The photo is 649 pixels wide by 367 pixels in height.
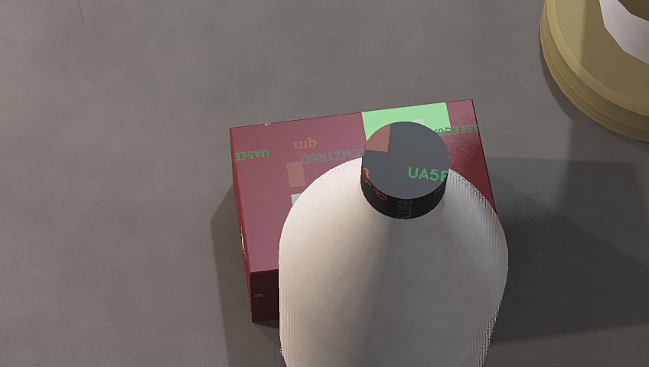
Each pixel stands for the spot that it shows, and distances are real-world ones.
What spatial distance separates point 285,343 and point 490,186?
199 mm

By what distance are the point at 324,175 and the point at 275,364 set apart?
0.785 ft

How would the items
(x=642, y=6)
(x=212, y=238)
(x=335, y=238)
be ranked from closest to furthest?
(x=335, y=238)
(x=642, y=6)
(x=212, y=238)

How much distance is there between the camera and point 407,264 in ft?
2.001

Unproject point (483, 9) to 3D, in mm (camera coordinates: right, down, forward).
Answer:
(91, -100, 984)

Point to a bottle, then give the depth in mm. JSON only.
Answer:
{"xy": [391, 261], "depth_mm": 610}

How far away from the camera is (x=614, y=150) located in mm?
943

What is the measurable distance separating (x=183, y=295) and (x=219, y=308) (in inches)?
0.80

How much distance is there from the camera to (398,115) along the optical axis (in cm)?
87.9

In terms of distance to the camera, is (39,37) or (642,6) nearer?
(642,6)

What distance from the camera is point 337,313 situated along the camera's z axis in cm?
63.1

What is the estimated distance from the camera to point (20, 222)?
917 millimetres

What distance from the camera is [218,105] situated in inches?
37.47

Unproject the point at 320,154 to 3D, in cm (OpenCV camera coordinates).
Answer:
(-0.2, -1.5, 86.8)

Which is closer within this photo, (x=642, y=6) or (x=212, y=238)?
(x=642, y=6)

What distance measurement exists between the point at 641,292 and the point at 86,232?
296 millimetres

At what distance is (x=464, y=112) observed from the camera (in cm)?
88.0

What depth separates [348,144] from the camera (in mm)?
870
